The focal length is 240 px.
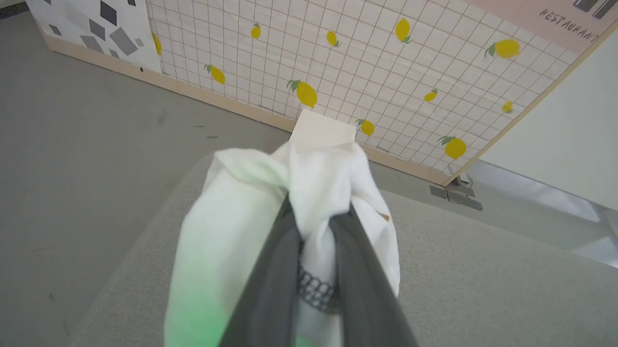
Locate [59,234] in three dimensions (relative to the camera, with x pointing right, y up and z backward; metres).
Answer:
(-0.644, -0.183, -0.584)

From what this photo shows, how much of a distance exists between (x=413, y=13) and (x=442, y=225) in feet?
1.779

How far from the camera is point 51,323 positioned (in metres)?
0.472

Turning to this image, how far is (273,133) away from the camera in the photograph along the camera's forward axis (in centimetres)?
98.5

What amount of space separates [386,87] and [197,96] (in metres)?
0.745

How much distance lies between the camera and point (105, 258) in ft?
1.893

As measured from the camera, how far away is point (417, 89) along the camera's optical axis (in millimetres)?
753

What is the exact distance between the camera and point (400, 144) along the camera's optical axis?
3.015 feet

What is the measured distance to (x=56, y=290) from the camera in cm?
51.1

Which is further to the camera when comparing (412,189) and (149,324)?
(412,189)

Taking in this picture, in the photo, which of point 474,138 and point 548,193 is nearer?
point 474,138

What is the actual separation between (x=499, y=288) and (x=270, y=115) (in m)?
0.856

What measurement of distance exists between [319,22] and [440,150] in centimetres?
62.7

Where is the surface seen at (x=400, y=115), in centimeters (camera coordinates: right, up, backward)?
(32.8, 17.4, -83.3)

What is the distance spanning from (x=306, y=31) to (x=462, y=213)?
2.959 feet

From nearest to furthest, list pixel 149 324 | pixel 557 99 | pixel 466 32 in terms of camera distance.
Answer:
pixel 149 324 → pixel 466 32 → pixel 557 99

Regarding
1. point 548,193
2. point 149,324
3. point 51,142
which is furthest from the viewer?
point 548,193

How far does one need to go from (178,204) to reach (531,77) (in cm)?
93.8

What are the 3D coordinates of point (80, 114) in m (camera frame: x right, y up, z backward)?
(-0.816, 0.179, -0.825)

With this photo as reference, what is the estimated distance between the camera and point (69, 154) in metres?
0.726

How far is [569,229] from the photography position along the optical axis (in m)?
1.073

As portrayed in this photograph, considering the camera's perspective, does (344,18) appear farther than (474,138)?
No

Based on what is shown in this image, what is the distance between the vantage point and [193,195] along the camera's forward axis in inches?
13.91
